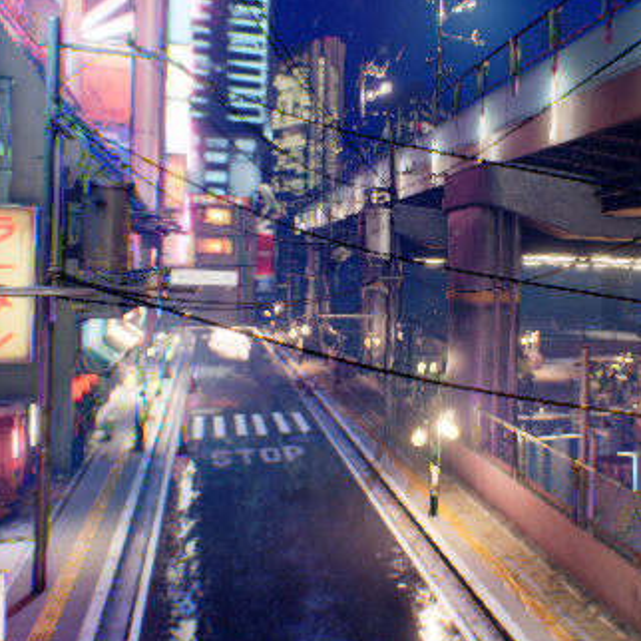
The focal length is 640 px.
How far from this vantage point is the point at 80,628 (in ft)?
36.9

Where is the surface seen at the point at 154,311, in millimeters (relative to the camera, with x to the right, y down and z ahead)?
(-9683, -758, 41084)

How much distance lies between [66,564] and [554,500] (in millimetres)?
9601

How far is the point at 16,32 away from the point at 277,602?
2079cm

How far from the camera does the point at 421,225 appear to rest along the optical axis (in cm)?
3339

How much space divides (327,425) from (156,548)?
11.0m

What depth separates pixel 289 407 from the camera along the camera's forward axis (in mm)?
28115

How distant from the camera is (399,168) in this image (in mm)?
31641

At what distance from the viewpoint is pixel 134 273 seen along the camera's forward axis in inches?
857

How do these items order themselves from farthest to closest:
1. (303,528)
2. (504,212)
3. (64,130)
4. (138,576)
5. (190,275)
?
(190,275)
(504,212)
(303,528)
(138,576)
(64,130)

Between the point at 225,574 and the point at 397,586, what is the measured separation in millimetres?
3335

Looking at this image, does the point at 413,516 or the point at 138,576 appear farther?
the point at 413,516

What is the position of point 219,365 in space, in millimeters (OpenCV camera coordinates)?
(-5601, 2476, 39834)

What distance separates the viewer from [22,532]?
15.2 meters

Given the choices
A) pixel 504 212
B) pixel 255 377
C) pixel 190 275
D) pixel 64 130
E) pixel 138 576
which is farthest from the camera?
pixel 190 275

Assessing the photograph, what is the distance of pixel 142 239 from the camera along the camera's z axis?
119 ft

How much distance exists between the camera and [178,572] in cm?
1344

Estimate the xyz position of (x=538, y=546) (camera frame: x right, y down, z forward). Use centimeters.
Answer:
(462, 469, 1317)

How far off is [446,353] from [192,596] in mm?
14991

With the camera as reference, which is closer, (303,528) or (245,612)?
(245,612)

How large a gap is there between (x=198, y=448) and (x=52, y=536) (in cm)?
733

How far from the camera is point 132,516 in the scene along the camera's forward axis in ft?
51.9

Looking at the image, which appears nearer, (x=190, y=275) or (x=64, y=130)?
(x=64, y=130)
